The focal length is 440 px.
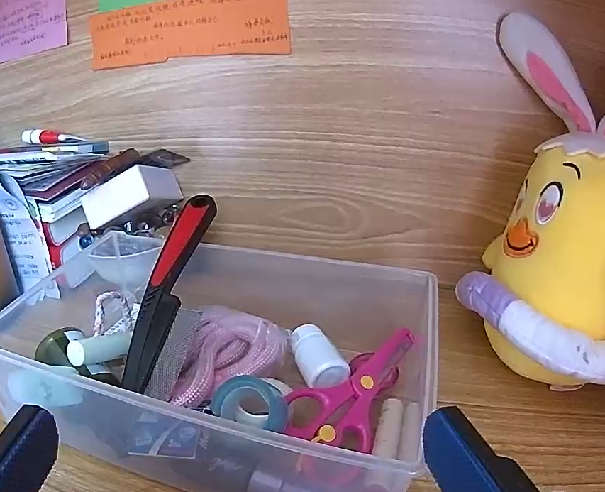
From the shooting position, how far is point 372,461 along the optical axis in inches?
6.03

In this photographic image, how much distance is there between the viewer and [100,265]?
327 millimetres

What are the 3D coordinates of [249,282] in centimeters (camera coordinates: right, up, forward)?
(-3.9, -2.7, 32.3)

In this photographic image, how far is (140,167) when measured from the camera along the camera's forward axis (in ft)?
1.208

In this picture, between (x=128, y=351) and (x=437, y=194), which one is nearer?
(x=128, y=351)

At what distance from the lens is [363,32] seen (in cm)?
34.1

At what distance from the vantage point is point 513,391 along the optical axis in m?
0.286

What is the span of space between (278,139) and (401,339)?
0.213m

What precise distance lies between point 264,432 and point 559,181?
0.236 metres

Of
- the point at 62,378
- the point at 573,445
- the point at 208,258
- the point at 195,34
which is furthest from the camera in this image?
the point at 195,34

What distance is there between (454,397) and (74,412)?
24.5cm

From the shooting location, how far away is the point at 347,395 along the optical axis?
0.821ft

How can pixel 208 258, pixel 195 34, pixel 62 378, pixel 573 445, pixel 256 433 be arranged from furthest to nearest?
pixel 195 34 > pixel 208 258 > pixel 573 445 > pixel 62 378 > pixel 256 433

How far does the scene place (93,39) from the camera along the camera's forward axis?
385 mm

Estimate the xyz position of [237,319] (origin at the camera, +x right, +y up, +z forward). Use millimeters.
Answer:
(-46, -53, 310)

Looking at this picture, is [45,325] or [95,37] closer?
[45,325]

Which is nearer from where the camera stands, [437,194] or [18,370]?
[18,370]

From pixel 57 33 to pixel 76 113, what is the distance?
0.098m

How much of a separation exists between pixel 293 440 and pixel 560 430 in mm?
210

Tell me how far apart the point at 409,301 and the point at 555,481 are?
159mm

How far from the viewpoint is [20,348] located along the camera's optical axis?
0.788 feet

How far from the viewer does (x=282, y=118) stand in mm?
389

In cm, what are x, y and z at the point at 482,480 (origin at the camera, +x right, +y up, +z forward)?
(3.7, -4.5, 7.3)
